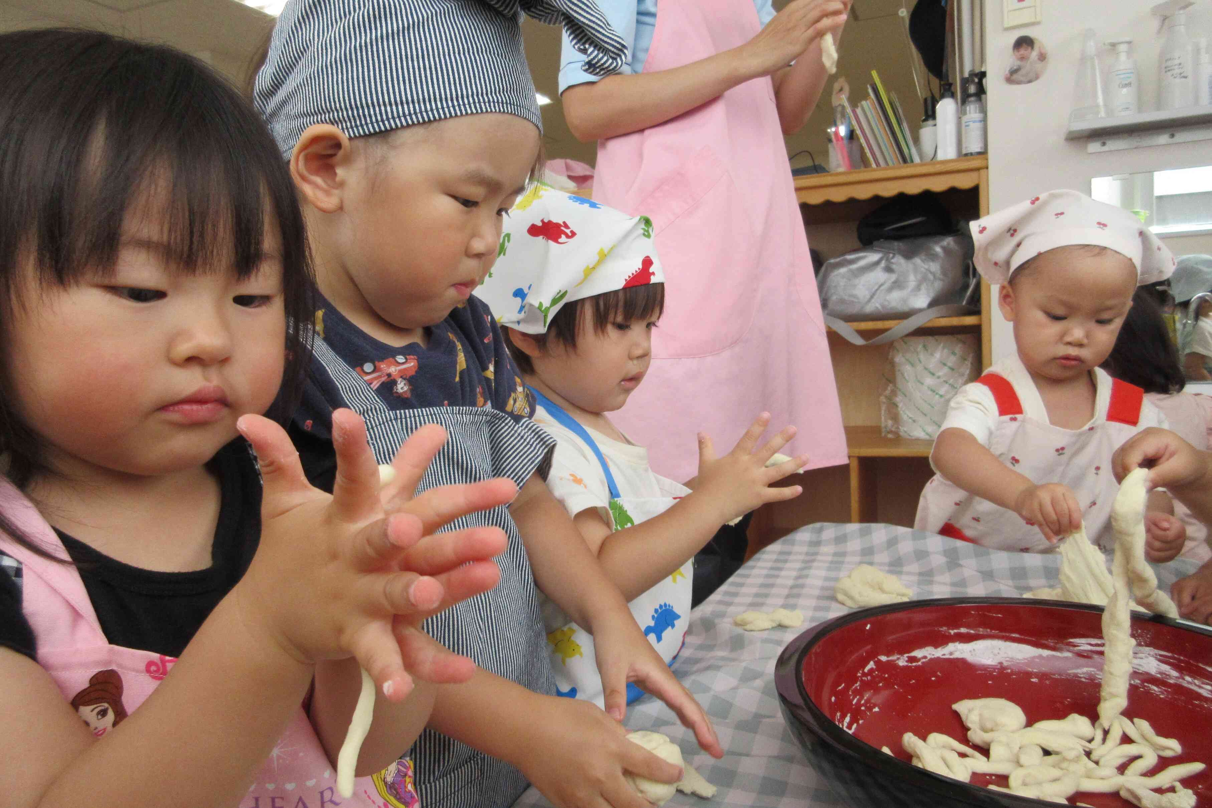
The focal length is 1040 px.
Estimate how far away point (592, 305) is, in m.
1.228
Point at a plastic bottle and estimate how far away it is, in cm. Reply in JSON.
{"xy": [1088, 84], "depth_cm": 194.4}
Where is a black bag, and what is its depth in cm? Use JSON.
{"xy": [905, 219], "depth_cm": 222.0}
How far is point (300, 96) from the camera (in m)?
0.987
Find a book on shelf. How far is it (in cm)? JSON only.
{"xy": [882, 127], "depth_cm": 219.0}
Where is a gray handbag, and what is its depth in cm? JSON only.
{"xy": [899, 285], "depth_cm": 219.2}
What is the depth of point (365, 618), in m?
0.689
